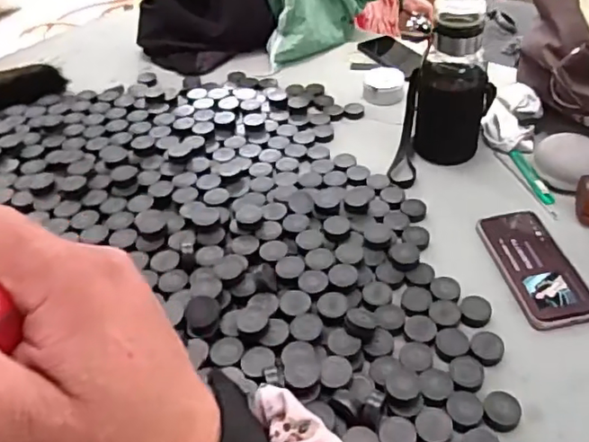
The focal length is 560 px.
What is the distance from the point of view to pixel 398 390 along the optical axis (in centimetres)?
51.8

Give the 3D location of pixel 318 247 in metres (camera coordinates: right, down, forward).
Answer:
(0.029, 0.031, 0.666)

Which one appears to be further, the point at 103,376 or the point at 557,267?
the point at 557,267

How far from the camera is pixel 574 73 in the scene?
707mm

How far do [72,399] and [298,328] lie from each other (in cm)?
40.9

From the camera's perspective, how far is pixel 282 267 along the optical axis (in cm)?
64.2

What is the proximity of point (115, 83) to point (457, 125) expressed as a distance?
0.59m

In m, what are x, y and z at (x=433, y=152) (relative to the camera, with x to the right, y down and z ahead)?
(0.200, -0.098, 0.791)

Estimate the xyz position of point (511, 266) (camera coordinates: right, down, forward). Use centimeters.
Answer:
(24.7, 5.2, 62.9)

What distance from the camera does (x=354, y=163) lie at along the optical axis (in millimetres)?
784

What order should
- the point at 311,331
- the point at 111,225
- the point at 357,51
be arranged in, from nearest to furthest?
the point at 311,331, the point at 111,225, the point at 357,51

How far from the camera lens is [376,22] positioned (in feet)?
4.67

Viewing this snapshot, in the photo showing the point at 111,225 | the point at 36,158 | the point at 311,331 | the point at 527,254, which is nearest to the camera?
the point at 311,331

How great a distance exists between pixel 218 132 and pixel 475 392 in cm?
52.4

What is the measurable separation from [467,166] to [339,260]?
26.6 centimetres

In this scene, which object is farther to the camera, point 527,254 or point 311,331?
point 527,254

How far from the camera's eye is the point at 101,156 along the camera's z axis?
31.88 inches

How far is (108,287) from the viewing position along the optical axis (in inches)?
7.58

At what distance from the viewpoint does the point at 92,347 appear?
0.18m

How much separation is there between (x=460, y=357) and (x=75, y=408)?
447 millimetres

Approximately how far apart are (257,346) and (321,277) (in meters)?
0.10

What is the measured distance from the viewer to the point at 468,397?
0.52m

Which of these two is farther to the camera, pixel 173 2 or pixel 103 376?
pixel 173 2
